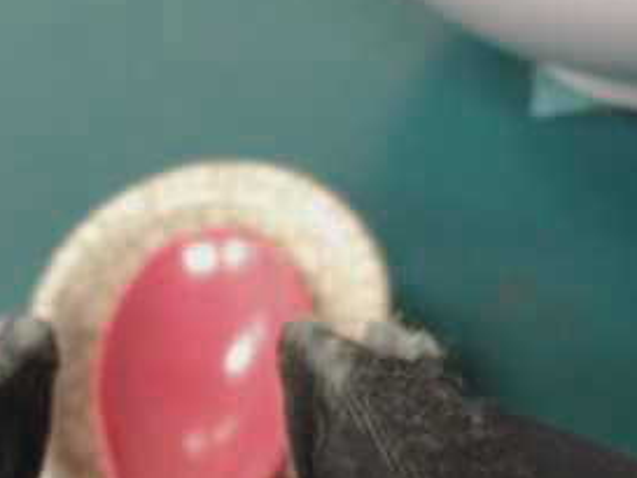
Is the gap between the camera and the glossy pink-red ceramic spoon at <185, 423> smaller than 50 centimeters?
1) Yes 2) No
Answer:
1
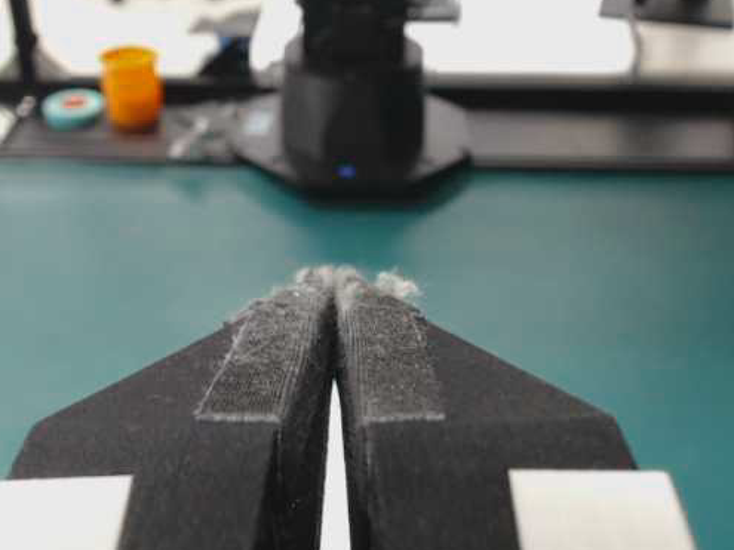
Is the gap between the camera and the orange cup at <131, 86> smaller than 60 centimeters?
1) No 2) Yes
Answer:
1
